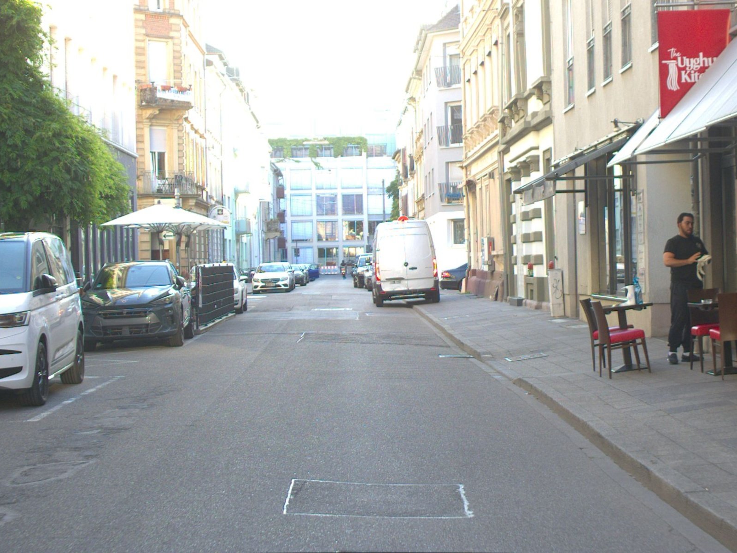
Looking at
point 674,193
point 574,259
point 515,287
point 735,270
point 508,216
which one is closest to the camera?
point 735,270

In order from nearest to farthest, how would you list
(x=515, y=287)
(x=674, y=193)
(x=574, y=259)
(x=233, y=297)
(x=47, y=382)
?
(x=47, y=382) < (x=674, y=193) < (x=574, y=259) < (x=233, y=297) < (x=515, y=287)

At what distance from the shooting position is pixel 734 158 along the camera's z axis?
18887 millimetres

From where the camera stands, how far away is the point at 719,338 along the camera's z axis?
16714 millimetres

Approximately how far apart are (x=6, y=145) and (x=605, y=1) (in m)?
12.6

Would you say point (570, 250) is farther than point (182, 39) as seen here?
No

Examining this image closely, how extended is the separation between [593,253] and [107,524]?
21762 millimetres

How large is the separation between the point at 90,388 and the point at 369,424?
6072mm

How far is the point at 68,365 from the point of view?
58.2 feet

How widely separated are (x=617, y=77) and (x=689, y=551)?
19.1 metres

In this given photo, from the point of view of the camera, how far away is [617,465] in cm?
1189

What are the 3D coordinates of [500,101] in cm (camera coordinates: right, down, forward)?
(416, -547, 4963)

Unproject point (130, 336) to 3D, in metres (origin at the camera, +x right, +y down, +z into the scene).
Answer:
(-4.19, 1.04, 27.71)

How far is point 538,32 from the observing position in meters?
37.5

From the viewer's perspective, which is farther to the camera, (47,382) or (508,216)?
(508,216)

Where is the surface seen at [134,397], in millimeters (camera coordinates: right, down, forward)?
(-2583, 1325, 17465)

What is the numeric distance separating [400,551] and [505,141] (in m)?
38.4

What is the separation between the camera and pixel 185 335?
91.9 feet

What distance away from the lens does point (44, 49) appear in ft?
107

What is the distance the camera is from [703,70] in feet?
56.9

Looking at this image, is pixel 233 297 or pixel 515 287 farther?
pixel 515 287

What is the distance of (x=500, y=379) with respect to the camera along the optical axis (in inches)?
792

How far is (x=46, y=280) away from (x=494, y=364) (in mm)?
8306
